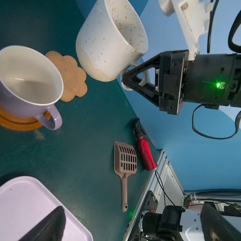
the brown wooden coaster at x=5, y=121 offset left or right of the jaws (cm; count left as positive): 22.1
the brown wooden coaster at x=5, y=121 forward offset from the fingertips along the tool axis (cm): 16.1
